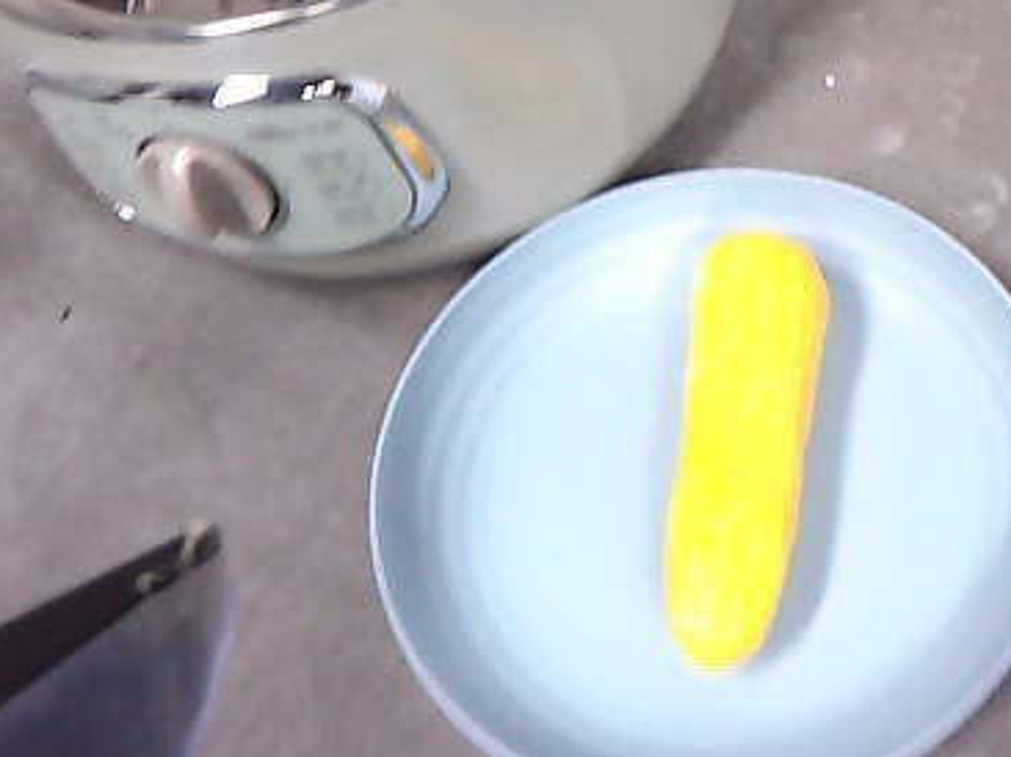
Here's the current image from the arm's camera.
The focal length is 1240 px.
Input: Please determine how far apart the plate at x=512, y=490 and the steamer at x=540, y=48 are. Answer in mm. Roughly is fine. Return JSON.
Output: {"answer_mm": 133}
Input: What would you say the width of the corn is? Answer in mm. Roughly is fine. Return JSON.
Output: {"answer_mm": 35}
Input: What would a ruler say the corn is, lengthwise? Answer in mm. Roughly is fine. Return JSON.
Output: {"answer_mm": 127}
